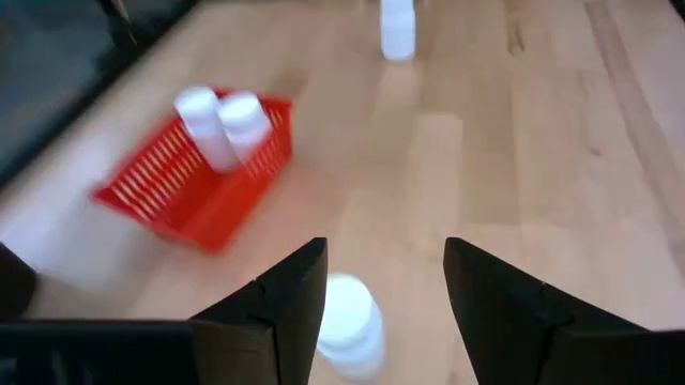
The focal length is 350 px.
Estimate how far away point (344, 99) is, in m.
0.404
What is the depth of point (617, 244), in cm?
25.3
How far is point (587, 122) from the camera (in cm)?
33.2
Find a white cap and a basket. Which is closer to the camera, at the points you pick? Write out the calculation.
White cap: pixel (348, 308), depth ≈ 17.8 cm
Basket: pixel (191, 202), depth ≈ 33.1 cm
Depths: 17.8 < 33.1
Closer to the camera: white cap
